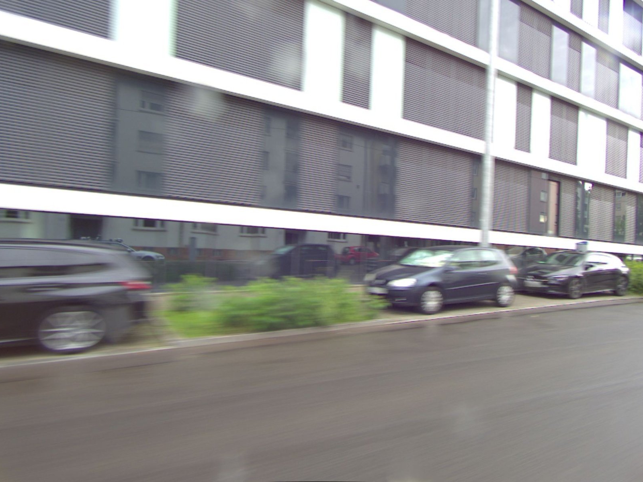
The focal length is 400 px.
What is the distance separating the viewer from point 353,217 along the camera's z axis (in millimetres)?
13361

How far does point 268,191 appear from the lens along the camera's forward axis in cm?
1209

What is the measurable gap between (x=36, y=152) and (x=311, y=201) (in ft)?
24.1

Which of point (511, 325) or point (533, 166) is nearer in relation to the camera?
point (511, 325)

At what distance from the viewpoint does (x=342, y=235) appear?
37.4 metres

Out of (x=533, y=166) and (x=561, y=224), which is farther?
(x=561, y=224)

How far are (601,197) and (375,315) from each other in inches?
834

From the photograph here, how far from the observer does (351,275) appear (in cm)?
1387

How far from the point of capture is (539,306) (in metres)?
9.89

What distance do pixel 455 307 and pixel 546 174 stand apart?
1386 centimetres

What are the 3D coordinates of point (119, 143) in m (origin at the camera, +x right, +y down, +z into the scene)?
(-5.11, -2.37, 10.02)

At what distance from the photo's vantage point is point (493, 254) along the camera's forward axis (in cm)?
1016

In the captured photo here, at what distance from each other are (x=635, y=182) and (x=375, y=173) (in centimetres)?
1950

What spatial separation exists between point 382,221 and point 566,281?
19.3 ft

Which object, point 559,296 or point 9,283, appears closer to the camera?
point 9,283

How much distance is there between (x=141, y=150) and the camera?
33.7ft

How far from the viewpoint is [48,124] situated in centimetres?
933

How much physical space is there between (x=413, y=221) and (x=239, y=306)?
9.66m

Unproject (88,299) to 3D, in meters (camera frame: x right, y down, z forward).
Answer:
(-3.13, 0.76, 5.30)

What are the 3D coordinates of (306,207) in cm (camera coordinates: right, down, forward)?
(-50, -103, 1271)

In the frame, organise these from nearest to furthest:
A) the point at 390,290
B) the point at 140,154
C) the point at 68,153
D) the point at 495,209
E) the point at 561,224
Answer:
1. the point at 390,290
2. the point at 68,153
3. the point at 140,154
4. the point at 495,209
5. the point at 561,224

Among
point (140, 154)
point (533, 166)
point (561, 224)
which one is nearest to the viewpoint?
point (140, 154)

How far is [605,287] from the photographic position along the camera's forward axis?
12.9 metres
